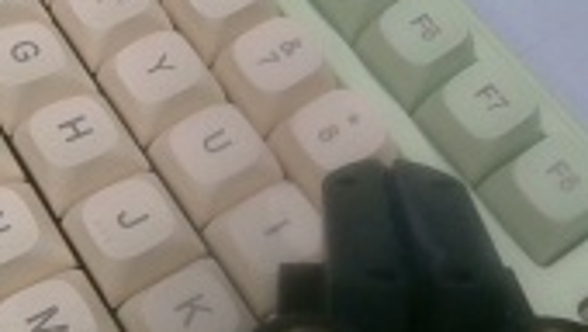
Query: Find which of the point at (198, 281) and the point at (441, 8) lies farther from the camera.
Result: the point at (441, 8)
Query: Is the point at (157, 136) at less than 200 mm from the camera? True or false?
Result: true
Query: Checking: how far is the point at (219, 129) from my camera right now (mm)?
Result: 131 mm
Query: Estimate the distance between the camera and the point at (205, 146). Answer in mm.
Result: 129 mm
Query: Measure how far the point at (330, 43) and the point at (441, 8) are from each other. Answer in mm.
Result: 22 mm
